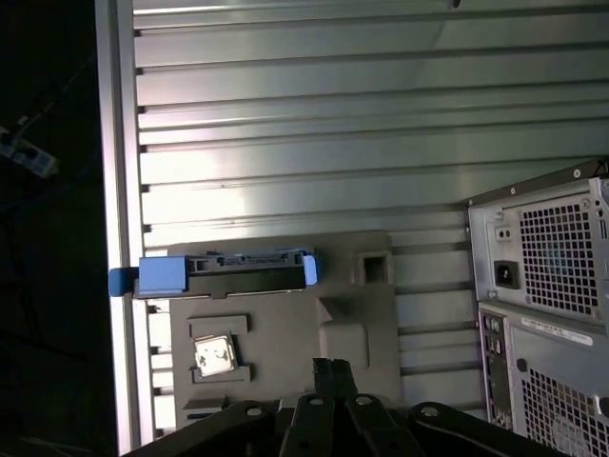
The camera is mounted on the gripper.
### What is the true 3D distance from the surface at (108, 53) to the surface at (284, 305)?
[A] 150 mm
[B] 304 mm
[B] 304 mm

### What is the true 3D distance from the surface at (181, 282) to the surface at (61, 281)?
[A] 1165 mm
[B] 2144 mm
[A] 1165 mm

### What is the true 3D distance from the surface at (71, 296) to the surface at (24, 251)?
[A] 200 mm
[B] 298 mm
[A] 200 mm

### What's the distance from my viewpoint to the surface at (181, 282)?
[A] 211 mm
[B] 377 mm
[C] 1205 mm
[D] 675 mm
[A] 211 mm

